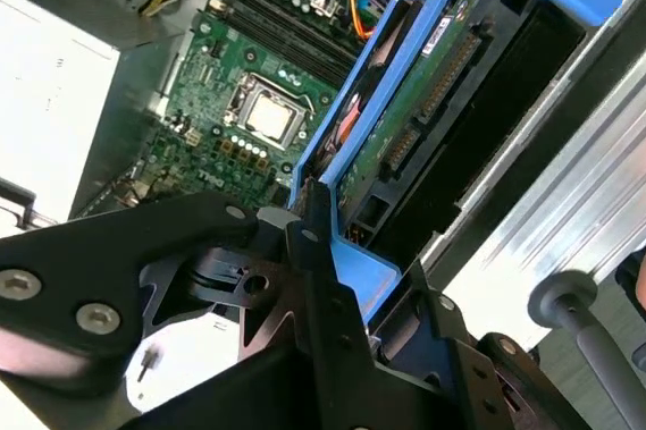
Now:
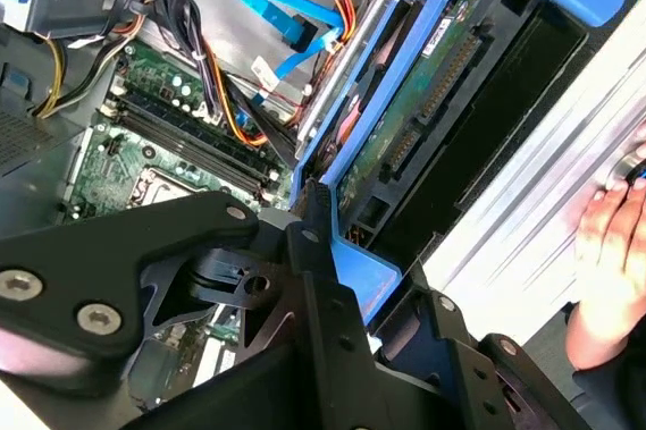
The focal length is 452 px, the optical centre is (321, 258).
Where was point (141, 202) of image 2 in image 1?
[239, 112]
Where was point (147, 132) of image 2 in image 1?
[251, 31]
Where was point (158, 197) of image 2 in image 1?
[256, 107]
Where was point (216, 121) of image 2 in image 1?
[330, 12]
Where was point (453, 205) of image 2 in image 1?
moved
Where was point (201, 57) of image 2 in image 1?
out of view
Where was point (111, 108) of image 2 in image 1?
[220, 1]
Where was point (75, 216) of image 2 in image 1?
[171, 128]
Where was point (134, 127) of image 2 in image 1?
[239, 26]
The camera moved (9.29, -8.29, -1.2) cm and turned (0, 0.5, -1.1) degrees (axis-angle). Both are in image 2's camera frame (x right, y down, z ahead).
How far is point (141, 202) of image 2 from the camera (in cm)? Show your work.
In image 1: (239, 112)
Lens distortion: small
Corrected for the turn = (239, 112) rotated by (0, -0.5, 1.1) degrees = (238, 110)
Parallax in x = 238 - 141 = 97 px
Pixels from centre = 238 - 321 = -83 px
Depth = (focal length × move right - pixels from centre × move ahead) / parallax = (452 × 9.29 - (-83) × (-1.2)) / 97 = (4199.08 - 99.6) / 97 = 4099.48 / 97 = 42.3 cm
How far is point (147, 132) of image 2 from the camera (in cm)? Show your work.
In image 1: (251, 31)
Lens distortion: small
Corrected for the turn = (251, 31) rotated by (0, -0.5, 1.1) degrees = (251, 29)
Parallax in x = 251 - 147 = 104 px
Pixels from centre = 251 - 321 = -70 px
Depth = (focal length × move right - pixels from centre × move ahead) / parallax = (452 × 9.29 - (-70) × (-1.2)) / 104 = (4199.08 - 84) / 104 = 4115.08 / 104 = 39.6 cm
